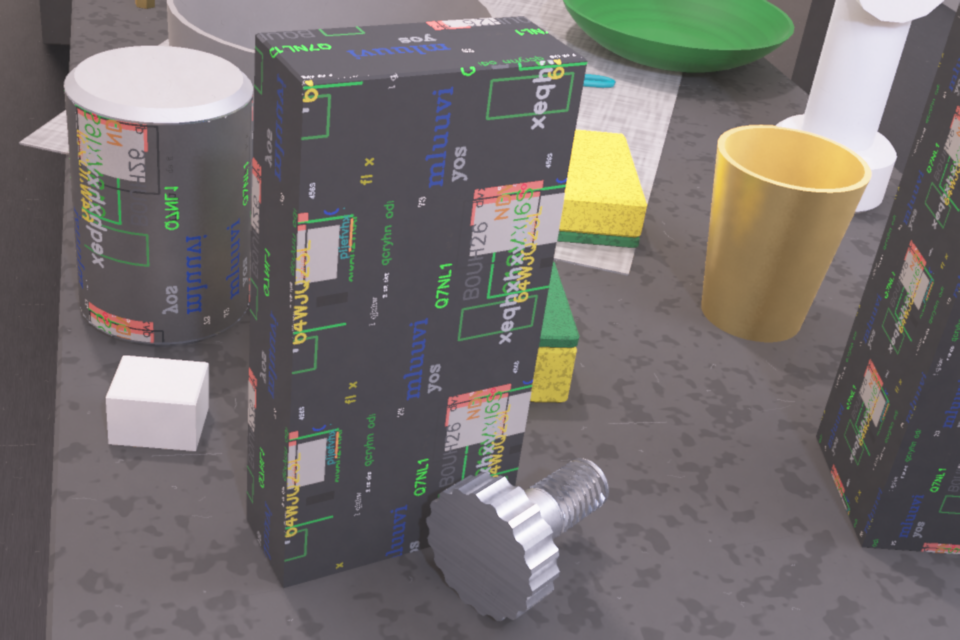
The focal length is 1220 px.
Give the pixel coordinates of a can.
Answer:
(161, 192)

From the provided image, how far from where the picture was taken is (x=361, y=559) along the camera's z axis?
425mm

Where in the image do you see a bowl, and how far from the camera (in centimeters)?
(684, 29), 95.5 centimeters

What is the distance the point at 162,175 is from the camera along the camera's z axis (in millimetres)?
478

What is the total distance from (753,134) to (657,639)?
27.0cm

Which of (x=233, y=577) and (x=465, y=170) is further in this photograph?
(x=233, y=577)

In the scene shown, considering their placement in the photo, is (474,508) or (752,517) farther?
(752,517)

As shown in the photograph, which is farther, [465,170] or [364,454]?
[364,454]

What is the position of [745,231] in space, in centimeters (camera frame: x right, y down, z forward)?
(12.0, -4.0, 55.4)

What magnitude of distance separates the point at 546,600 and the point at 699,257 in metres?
0.28

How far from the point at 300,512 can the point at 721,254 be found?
0.856ft

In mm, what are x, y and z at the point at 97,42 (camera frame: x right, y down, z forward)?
(-252, -183, 807)

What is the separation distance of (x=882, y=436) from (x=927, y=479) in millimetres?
22

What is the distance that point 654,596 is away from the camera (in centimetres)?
43.3

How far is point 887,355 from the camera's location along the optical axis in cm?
45.8

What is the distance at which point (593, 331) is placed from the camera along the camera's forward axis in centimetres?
57.6

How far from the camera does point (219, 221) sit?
503 mm

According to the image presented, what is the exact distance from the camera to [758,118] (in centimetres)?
83.0

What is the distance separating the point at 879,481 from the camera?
45.5cm
